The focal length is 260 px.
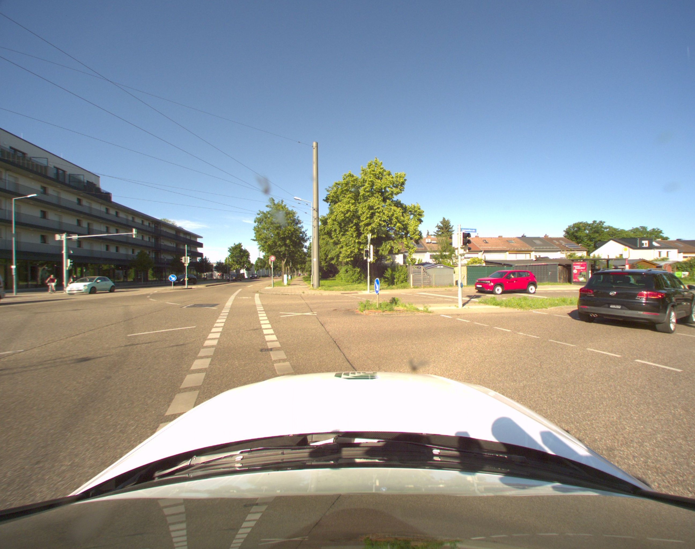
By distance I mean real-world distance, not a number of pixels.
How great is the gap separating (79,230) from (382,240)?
42598 millimetres

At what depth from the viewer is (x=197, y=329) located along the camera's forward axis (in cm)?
691

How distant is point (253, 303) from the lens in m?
12.9

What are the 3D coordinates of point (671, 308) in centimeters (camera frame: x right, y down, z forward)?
(833, 92, 679)

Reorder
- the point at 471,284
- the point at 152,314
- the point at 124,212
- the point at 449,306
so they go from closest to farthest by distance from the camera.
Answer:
the point at 152,314
the point at 449,306
the point at 471,284
the point at 124,212

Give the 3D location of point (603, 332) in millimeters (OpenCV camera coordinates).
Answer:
(6394, 1488, 6612)

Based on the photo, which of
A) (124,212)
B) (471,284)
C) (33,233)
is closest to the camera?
(471,284)

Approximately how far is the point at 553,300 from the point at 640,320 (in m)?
5.60

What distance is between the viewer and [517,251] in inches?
1890

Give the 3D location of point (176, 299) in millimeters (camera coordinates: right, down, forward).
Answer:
(-9892, 1493, 14618)

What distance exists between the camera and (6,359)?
4.49m

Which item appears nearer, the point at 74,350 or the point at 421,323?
the point at 74,350

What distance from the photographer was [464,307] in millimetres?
10754

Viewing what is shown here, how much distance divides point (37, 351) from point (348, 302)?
32.5ft

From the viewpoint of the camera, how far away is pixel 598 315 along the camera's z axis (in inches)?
289

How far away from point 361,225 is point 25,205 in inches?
1484

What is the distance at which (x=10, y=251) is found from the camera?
2553 centimetres

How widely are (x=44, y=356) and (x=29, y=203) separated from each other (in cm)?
3884

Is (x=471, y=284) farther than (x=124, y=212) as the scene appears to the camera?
No

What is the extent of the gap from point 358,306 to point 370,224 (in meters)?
13.9

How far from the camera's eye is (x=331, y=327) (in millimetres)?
7254

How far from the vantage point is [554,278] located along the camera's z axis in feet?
81.3

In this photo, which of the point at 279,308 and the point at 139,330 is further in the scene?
the point at 279,308
